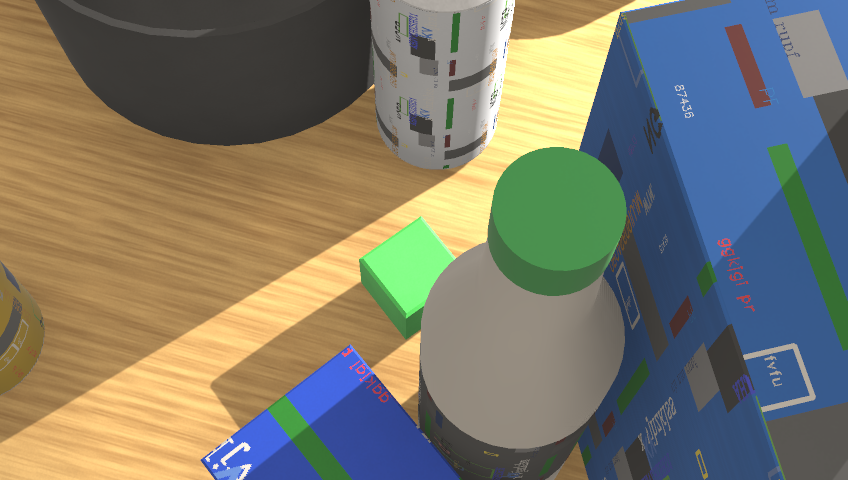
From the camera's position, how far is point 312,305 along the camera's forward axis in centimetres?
50.6

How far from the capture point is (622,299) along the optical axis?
1.198 feet

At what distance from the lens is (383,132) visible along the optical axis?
20.50 inches

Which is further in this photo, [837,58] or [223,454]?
[223,454]

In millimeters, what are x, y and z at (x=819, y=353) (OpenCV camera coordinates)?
(88, 25, 272)

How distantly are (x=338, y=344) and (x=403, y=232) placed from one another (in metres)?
0.055

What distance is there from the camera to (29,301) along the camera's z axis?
1.579 feet

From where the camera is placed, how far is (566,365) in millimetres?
326

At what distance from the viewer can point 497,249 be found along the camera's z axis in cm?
27.7

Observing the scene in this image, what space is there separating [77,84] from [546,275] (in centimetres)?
33.5

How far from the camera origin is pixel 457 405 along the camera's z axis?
0.350m

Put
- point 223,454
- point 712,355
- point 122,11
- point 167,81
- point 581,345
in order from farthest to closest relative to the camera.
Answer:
point 122,11 > point 167,81 > point 223,454 > point 581,345 > point 712,355

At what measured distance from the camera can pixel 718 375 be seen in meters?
0.290

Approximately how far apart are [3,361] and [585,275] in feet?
0.906

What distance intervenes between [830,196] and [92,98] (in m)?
0.354

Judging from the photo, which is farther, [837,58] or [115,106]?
[115,106]

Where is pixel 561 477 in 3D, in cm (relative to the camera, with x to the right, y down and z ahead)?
(5.4, 9.3, 48.1)
